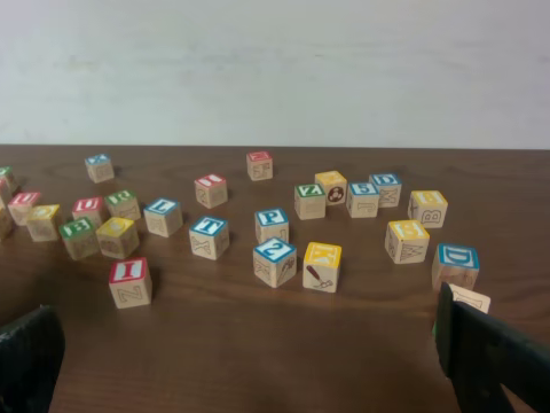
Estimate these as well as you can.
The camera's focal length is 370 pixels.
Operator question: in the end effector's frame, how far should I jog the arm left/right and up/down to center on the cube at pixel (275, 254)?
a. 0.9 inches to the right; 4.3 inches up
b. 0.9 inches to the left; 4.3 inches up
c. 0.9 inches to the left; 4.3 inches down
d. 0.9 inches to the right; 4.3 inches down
d. 0.9 inches to the right; 4.3 inches down
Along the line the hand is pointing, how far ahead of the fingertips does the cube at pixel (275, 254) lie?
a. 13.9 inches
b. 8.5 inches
b. 8.5 inches
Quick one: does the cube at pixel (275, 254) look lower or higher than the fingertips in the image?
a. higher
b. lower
a. higher
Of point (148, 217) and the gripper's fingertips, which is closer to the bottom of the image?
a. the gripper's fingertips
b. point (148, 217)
a. the gripper's fingertips
